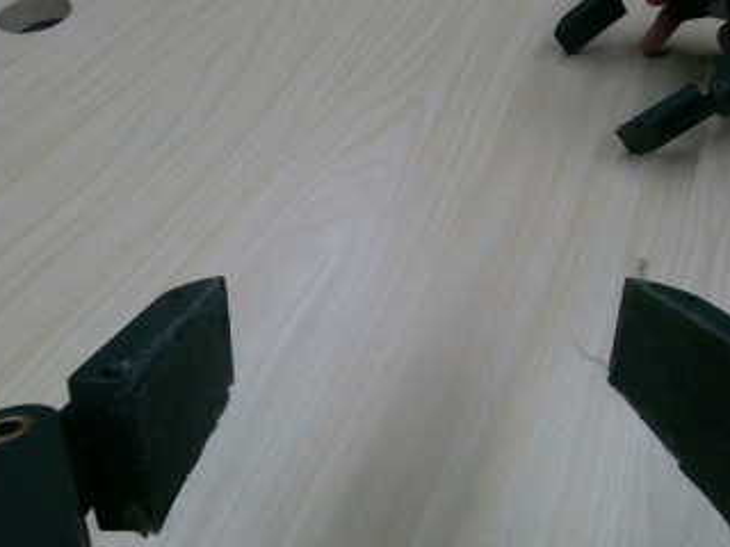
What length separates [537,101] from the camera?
29.3cm

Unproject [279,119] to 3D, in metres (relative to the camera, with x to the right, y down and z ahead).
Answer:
(-0.049, -0.089, 0.287)

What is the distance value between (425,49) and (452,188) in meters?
0.124

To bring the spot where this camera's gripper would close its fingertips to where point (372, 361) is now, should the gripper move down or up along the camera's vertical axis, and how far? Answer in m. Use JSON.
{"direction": "down", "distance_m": 0.029}

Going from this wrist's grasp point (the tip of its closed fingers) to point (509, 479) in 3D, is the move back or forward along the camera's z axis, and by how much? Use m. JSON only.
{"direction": "forward", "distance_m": 0.065}

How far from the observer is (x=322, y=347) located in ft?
0.681

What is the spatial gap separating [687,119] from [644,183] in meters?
0.036

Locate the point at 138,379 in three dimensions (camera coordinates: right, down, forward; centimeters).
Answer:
(-3.0, 1.4, 6.6)

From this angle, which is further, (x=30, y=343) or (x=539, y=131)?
(x=539, y=131)

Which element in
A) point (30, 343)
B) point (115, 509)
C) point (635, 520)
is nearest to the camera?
point (115, 509)

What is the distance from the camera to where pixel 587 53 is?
31.9 centimetres

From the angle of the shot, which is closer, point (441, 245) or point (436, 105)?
point (441, 245)

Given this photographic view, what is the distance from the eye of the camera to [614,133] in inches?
10.94

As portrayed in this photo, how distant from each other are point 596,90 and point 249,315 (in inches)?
9.73

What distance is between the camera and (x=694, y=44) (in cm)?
32.4

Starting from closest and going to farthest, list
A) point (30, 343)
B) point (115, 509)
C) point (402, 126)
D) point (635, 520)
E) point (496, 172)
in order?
point (115, 509), point (635, 520), point (30, 343), point (496, 172), point (402, 126)

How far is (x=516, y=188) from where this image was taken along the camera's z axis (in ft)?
0.838

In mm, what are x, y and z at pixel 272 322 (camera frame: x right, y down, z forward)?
(-40, 21, 214)

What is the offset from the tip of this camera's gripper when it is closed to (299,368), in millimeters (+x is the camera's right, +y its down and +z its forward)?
(-39, 31, 90)

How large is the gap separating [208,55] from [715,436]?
336mm

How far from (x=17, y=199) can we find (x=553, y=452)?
279 mm

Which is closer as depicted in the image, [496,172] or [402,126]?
[496,172]

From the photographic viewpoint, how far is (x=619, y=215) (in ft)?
0.803

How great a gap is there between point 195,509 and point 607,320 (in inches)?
7.14

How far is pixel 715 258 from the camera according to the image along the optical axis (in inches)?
9.03

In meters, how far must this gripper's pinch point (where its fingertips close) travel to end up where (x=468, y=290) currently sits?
0.114

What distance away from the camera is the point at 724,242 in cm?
23.5
